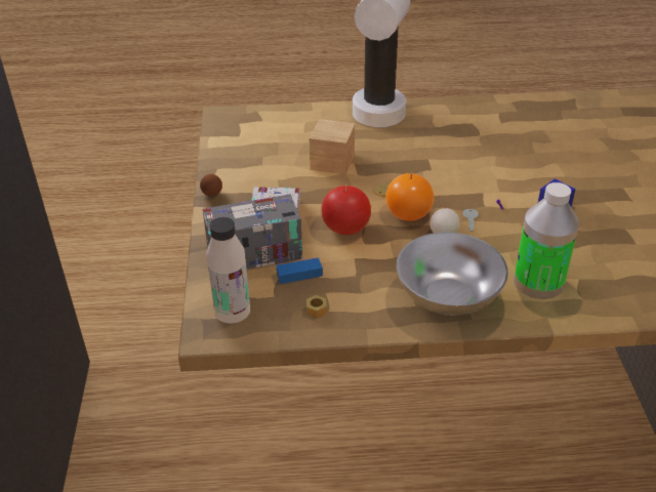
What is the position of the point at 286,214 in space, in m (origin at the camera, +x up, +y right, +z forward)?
(0.043, -0.057, 1.104)

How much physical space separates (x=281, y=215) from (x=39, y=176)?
1.61m

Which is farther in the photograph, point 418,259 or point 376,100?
point 376,100

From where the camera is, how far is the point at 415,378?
1847mm

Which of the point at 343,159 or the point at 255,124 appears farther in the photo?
the point at 255,124

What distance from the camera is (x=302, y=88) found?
113.65 inches

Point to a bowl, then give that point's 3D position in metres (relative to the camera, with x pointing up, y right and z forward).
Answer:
(451,273), at (-0.037, 0.170, 1.109)

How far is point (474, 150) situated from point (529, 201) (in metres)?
0.16

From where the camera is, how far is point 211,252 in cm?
98.4

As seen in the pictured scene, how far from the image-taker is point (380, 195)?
1255 mm

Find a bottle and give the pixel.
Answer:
(228, 272)

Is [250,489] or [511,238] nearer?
[511,238]

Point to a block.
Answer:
(299,271)

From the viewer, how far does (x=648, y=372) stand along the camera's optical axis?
1.74m

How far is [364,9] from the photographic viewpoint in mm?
1285

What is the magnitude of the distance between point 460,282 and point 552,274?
123 mm

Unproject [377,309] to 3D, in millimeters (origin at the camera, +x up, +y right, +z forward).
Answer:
(-83, 66, 1065)

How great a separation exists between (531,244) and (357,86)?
1.95 m

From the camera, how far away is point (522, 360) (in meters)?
1.89

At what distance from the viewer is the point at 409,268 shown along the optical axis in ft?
3.57
